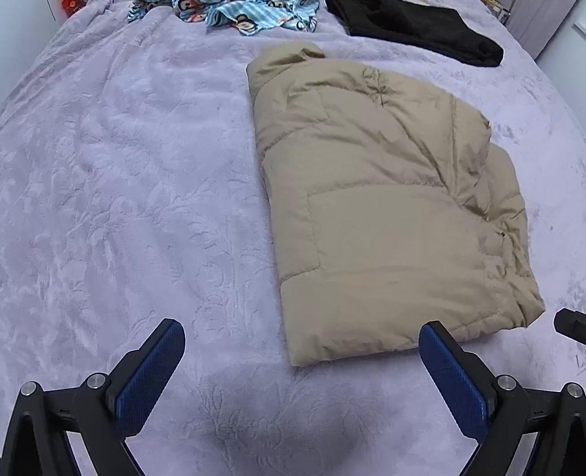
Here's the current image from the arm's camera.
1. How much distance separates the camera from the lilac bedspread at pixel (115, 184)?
It's 308 millimeters away.
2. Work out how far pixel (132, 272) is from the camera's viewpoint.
Looks like 271 millimeters.
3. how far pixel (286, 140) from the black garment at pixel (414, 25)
About 549 millimeters, straight-line.
